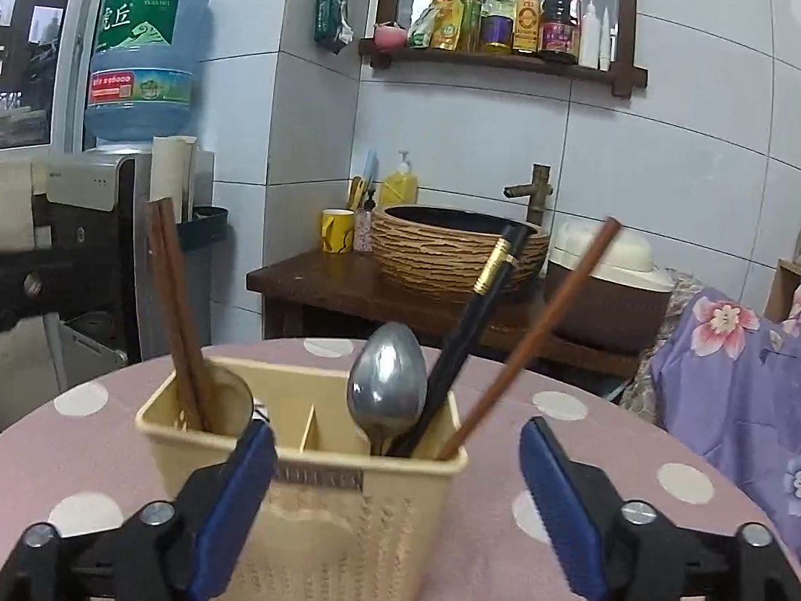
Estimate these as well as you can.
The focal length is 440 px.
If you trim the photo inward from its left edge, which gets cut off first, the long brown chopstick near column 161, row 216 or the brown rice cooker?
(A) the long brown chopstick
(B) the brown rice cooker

A

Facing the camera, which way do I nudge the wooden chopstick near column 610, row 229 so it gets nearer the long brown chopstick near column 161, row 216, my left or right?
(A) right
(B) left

A

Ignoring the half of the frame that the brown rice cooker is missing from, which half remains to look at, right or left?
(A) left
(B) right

B

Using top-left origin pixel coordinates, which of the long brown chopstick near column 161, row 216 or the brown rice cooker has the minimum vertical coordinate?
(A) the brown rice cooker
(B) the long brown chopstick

B

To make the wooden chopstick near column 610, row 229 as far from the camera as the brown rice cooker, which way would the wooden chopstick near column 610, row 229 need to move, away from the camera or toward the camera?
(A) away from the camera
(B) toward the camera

A

